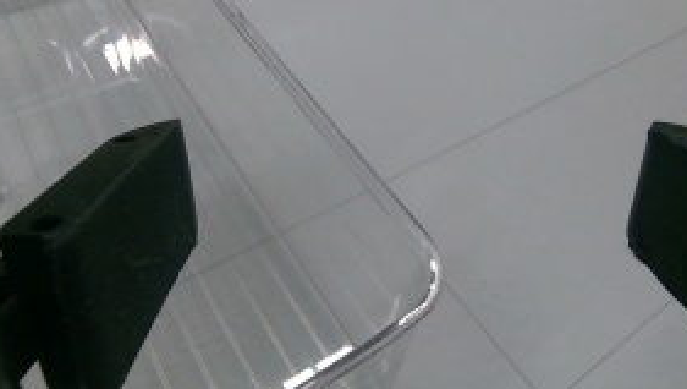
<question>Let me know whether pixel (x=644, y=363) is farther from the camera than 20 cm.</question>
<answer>No.</answer>
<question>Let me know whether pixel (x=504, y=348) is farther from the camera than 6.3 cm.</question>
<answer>Yes.</answer>
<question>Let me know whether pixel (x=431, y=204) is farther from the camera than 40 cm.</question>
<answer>No.</answer>
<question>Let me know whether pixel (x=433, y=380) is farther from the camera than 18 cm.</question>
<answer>No.</answer>
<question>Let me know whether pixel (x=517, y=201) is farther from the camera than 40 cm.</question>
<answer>No.</answer>
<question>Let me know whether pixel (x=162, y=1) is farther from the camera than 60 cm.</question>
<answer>No.</answer>
